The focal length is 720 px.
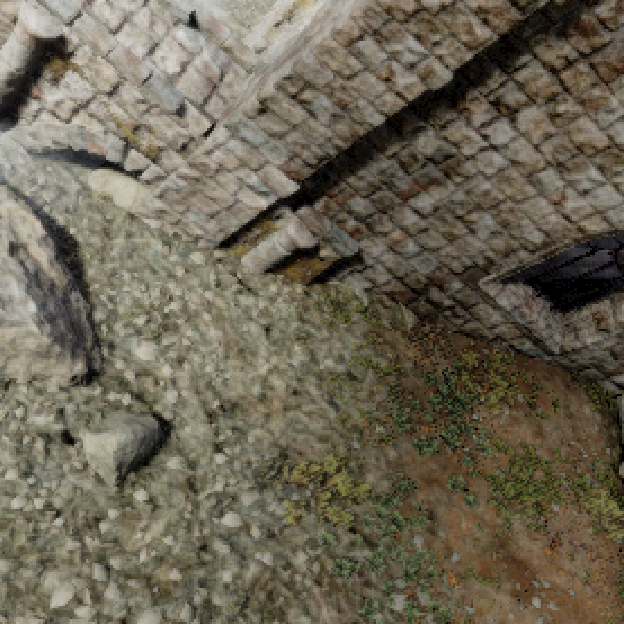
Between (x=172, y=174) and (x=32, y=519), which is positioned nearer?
(x=32, y=519)

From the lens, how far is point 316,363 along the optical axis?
1114 centimetres

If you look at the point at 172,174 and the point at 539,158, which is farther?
the point at 172,174

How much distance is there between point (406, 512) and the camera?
10.2 metres

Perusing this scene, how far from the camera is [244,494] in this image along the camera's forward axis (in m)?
9.68

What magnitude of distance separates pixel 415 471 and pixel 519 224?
3.83 m

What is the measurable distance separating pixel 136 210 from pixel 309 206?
9.20 ft

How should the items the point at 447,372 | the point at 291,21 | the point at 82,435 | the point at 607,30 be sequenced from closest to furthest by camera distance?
the point at 607,30 → the point at 82,435 → the point at 447,372 → the point at 291,21

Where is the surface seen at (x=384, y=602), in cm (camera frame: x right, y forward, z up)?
(97, 947, -355)

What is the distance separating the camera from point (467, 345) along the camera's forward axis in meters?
12.1

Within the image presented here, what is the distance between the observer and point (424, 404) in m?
11.2

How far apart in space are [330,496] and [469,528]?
206 centimetres

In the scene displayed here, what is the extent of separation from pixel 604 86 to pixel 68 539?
26.3ft

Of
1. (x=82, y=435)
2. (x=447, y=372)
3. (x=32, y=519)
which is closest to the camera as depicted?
(x=32, y=519)

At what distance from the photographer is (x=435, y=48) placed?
7882 mm

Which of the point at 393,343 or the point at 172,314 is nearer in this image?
the point at 172,314

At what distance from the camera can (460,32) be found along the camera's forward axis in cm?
764

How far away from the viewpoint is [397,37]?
7.91 m

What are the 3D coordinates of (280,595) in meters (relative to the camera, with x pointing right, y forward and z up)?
(-0.30, 9.19, -3.31)

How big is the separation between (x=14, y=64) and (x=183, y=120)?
2320mm

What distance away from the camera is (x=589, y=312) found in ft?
37.3

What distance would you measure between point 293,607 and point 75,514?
9.09 feet

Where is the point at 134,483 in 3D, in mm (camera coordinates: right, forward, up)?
(-2085, 9363, -1999)
